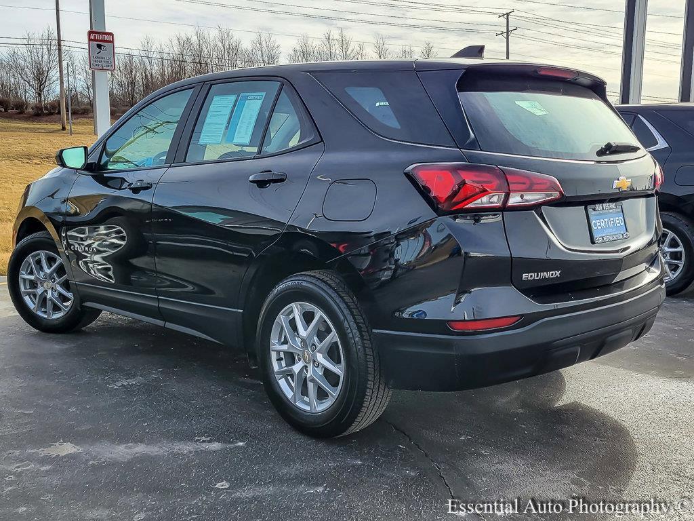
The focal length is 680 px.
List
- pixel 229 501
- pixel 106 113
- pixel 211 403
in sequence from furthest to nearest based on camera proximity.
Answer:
pixel 106 113, pixel 211 403, pixel 229 501

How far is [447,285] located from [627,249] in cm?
98

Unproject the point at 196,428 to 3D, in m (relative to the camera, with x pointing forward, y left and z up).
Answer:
(3.25, 0.72, -0.80)

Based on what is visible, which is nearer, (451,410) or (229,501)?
(229,501)

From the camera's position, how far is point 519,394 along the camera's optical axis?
12.1 ft

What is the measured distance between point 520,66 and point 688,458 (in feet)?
6.11

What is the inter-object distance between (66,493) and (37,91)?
212ft

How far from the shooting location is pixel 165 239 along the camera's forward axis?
377 centimetres

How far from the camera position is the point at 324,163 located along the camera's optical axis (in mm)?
3018

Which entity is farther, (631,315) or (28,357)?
(28,357)

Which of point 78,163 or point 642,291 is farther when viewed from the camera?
point 78,163

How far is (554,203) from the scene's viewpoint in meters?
2.70

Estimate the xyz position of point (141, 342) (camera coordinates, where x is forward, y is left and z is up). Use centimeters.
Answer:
(474, 144, -58)

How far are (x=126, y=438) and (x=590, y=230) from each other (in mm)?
2268

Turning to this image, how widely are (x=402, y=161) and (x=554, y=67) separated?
3.22 feet

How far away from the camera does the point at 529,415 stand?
11.1 ft

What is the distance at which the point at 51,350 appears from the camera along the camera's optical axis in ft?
14.9

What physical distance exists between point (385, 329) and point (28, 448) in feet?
5.61

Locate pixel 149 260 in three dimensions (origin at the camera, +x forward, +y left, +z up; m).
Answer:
(3.92, 1.14, 0.00)

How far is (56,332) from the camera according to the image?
194 inches

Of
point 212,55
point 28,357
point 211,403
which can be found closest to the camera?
point 211,403

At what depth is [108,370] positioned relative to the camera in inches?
163

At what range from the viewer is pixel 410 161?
8.95ft
